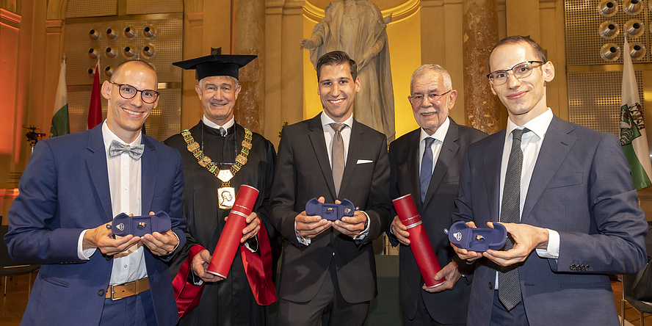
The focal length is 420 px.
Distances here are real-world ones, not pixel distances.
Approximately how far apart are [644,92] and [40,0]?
12969 mm

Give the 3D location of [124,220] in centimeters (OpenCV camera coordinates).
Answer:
(-80, 23, 168)

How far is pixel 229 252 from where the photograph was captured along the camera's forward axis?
221 cm

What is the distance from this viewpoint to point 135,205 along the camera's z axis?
6.82ft

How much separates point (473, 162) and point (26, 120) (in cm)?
1043

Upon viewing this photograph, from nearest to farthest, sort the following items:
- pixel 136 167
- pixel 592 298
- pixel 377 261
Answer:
pixel 592 298
pixel 136 167
pixel 377 261

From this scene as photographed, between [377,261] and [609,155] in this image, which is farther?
[377,261]

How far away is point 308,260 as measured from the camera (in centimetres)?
229

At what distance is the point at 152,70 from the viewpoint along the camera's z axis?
2197mm

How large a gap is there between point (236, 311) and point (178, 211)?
813 millimetres

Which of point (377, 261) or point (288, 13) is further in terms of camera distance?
point (288, 13)

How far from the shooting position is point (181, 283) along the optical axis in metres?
2.53

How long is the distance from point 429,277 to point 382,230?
35 centimetres

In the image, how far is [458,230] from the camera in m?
1.57

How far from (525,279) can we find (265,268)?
162 cm

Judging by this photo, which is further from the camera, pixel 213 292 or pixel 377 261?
pixel 377 261

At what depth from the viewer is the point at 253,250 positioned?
2.69m

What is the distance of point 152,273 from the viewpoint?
6.71 feet

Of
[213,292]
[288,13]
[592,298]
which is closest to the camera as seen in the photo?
[592,298]

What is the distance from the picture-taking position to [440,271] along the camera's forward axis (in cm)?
221

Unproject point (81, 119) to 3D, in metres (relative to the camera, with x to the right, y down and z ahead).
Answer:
(-5.53, -0.99, 9.59)

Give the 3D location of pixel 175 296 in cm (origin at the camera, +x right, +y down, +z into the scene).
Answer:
(-89, 79, 251)

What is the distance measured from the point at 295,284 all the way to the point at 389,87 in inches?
172
